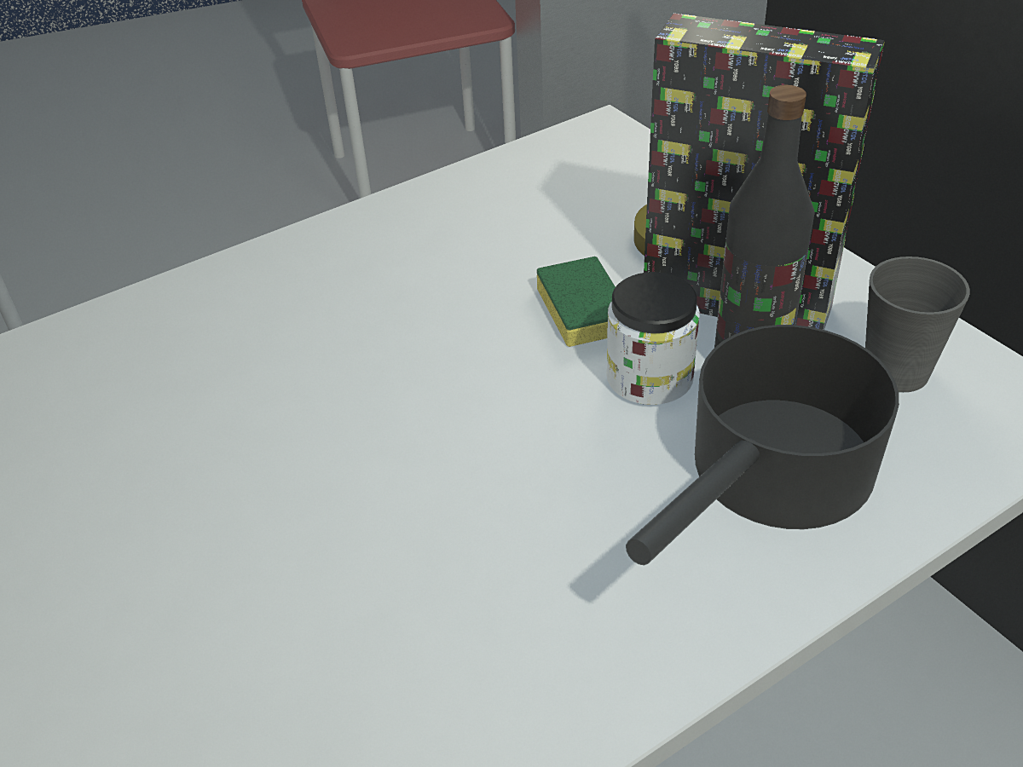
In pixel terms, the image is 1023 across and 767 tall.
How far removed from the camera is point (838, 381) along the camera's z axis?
101.0 centimetres

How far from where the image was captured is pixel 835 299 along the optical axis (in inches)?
46.28

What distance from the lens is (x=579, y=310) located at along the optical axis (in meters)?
1.13

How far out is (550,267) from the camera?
1.19 meters

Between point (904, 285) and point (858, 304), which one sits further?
point (858, 304)

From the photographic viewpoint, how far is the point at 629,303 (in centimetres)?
101.3

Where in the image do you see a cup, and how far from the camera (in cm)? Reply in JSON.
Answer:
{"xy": [908, 330], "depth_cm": 99.8}

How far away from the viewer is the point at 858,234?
1.65 meters

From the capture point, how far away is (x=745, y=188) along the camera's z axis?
3.154 ft

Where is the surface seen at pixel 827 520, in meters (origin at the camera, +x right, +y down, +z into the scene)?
(0.275, 0.119, 0.935)

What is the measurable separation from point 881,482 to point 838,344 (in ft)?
0.43

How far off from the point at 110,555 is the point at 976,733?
130.3cm

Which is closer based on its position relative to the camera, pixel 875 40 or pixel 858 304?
pixel 875 40

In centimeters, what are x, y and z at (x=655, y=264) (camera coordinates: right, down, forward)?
(15.4, -12.7, 114.9)

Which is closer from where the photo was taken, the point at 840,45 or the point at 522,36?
the point at 840,45

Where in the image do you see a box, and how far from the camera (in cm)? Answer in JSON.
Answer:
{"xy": [726, 138], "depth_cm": 102.0}

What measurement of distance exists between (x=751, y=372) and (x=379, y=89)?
97.76 inches

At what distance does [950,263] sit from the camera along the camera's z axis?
4.980 ft

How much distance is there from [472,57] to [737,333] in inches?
103.03
